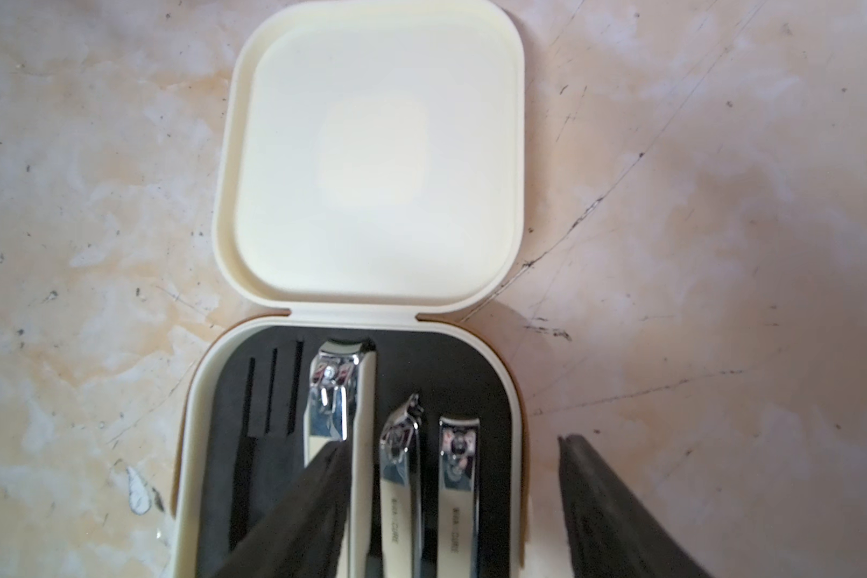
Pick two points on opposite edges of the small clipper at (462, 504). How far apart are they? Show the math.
True span ≈ 1.1 cm
Edge pixels: (438, 504), (477, 505)
Apparent span = sqrt((477 - 438)^2 + (505 - 504)^2) = 39 px
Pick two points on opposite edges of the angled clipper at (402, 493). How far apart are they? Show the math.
True span ≈ 1.2 cm
Edge pixels: (380, 493), (420, 493)
Apparent span = 420 - 380 = 40 px
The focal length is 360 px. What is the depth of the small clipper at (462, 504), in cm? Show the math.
Distance = focal length * true span / apparent span = 360 * 1.1 / 39 = 10.2 cm
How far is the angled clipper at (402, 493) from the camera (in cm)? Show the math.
Distance = focal length * true span / apparent span = 360 * 1.2 / 40 = 10.8 cm
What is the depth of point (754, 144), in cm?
13.0
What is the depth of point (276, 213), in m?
0.14
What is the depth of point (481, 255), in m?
0.13
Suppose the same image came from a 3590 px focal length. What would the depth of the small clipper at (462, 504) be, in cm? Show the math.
Distance = focal length * true span / apparent span = 3590 * 1.1 / 39 = 101.3 cm
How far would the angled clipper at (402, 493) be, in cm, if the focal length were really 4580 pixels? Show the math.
Distance = focal length * true span / apparent span = 4580 * 1.2 / 40 = 137.4 cm
